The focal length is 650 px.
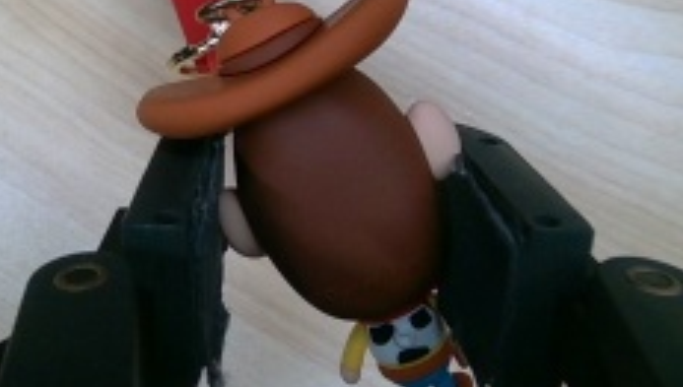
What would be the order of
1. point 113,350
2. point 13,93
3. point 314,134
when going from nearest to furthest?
point 113,350, point 314,134, point 13,93

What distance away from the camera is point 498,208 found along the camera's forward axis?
85mm

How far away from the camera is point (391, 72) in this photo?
228 mm

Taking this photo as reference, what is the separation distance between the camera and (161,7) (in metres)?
0.217

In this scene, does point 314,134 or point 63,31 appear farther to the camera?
point 63,31

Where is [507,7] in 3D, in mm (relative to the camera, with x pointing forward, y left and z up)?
(231, -58, 66)

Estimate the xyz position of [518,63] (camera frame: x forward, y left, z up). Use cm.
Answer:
(23.3, -6.2, 4.6)

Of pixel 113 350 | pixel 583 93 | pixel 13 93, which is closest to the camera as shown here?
pixel 113 350

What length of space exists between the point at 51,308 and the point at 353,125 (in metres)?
0.047

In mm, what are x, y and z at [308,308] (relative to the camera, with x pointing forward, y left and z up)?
(229, 12, -40)

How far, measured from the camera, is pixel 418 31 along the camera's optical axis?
228mm

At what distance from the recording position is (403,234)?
0.308 feet

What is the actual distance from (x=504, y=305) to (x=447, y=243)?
19mm

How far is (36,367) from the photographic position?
0.185ft

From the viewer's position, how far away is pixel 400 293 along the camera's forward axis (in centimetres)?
9.6

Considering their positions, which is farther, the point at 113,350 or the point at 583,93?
the point at 583,93

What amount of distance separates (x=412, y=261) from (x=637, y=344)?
0.035 meters

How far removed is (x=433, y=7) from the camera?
0.228m

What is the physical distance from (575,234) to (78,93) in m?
0.187

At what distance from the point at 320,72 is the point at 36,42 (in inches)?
6.61

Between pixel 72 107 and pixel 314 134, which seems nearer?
pixel 314 134

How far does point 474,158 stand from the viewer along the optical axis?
95 mm

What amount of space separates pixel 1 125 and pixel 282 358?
12.9cm
